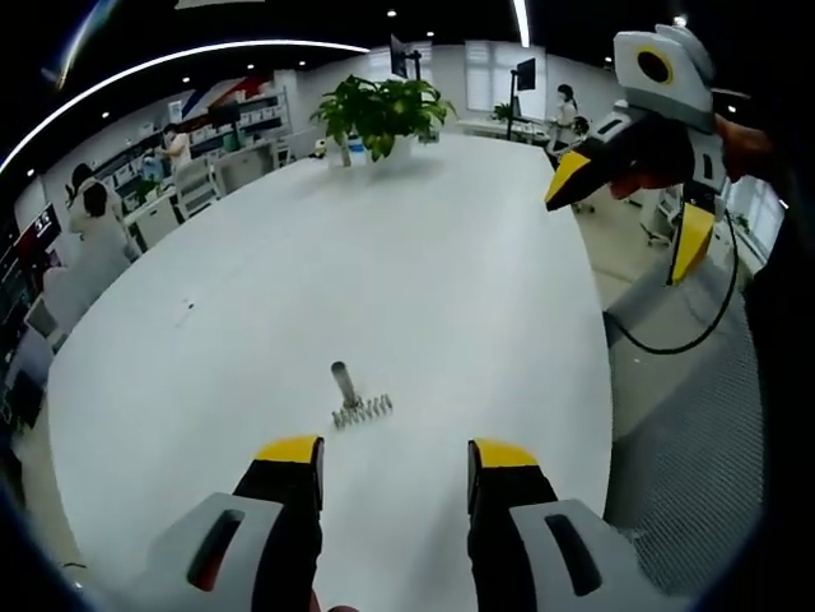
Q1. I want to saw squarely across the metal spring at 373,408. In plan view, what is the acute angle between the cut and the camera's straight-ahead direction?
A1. 21 degrees.

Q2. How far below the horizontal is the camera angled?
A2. 43 degrees.

